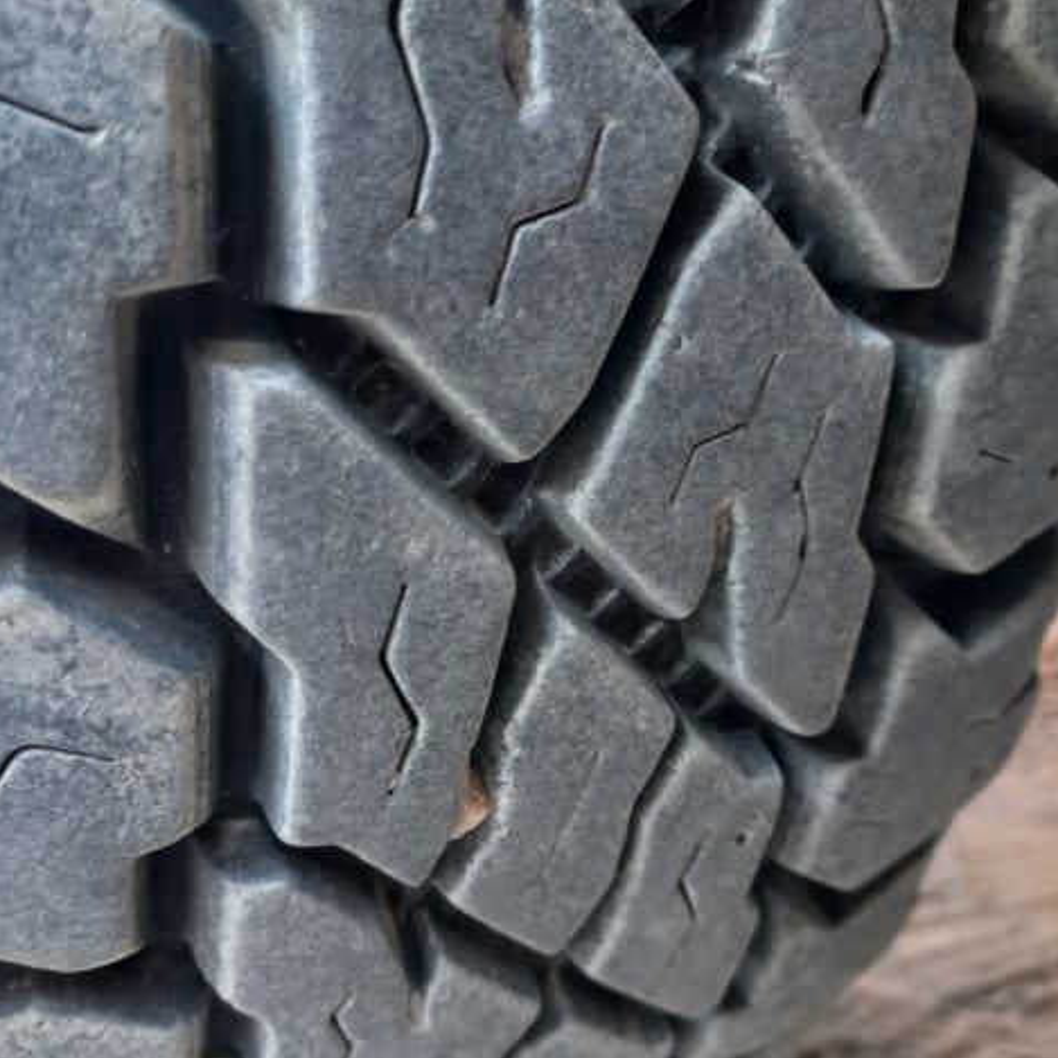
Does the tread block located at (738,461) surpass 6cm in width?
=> no
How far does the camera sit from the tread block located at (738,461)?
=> around 27cm
